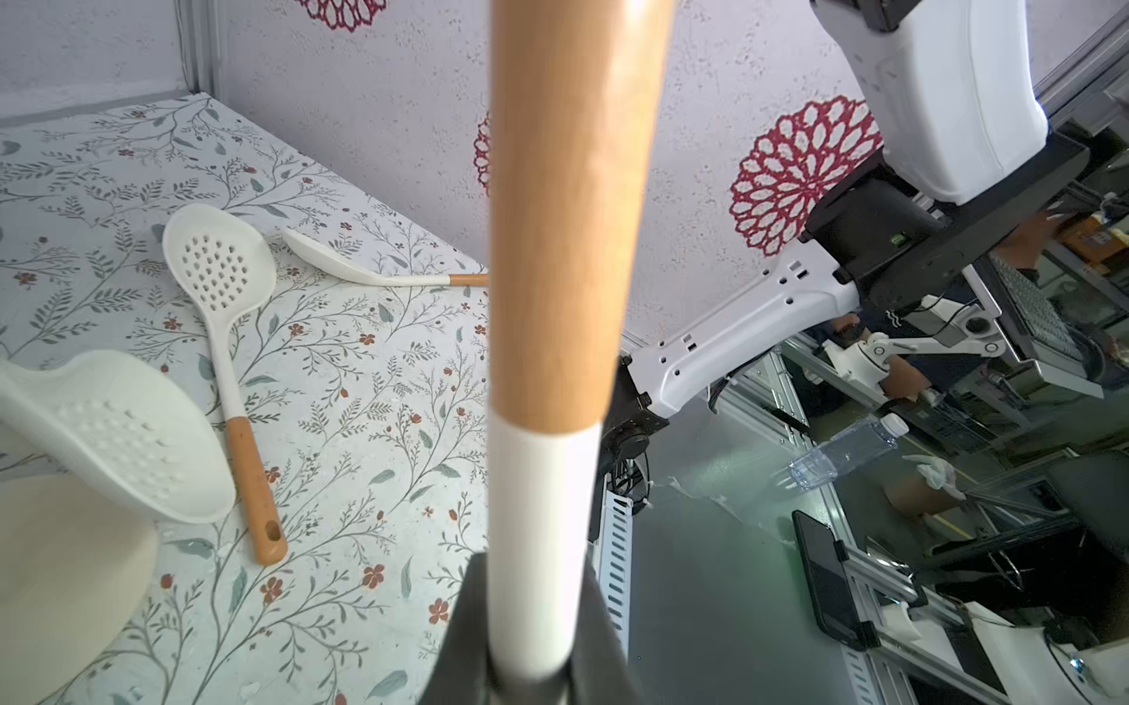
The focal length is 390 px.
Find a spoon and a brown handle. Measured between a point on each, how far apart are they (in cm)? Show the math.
Spoon: pixel (319, 255), depth: about 47.9 cm
Brown handle: pixel (264, 524), depth: about 31.2 cm
Offset across the image: about 24.1 cm
Depth offset = 47.9 - 31.2 = 16.7 cm
Total distance = sqrt(offset across the image^2 + depth offset^2) = sqrt(24.1^2 + 16.7^2) = 29.3 cm
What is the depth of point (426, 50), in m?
0.574
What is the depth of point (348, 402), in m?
0.419
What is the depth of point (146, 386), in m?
0.223
